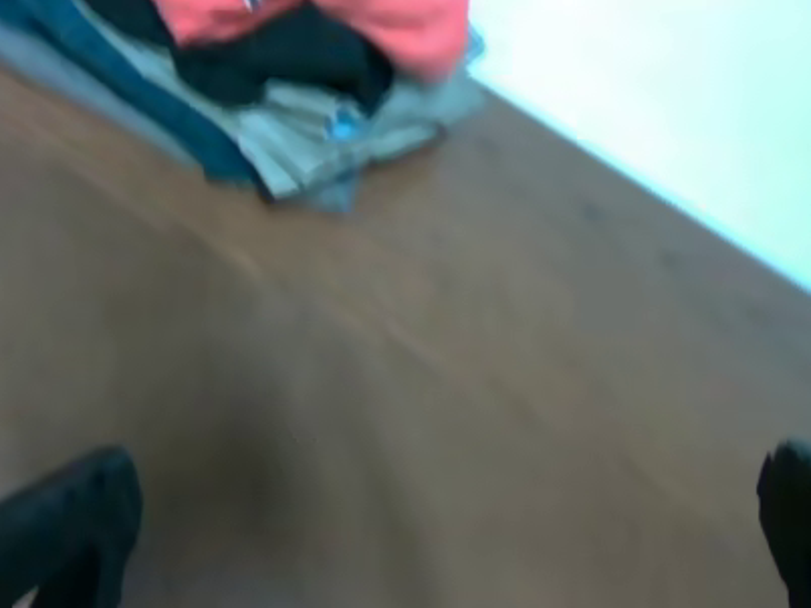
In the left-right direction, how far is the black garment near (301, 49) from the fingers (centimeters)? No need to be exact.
9 centimetres to the left to line up with the black garment near (301, 49).
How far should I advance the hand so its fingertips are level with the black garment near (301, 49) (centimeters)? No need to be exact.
Close to 31 centimetres.
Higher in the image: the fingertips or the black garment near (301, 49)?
The black garment near (301, 49) is higher in the image.
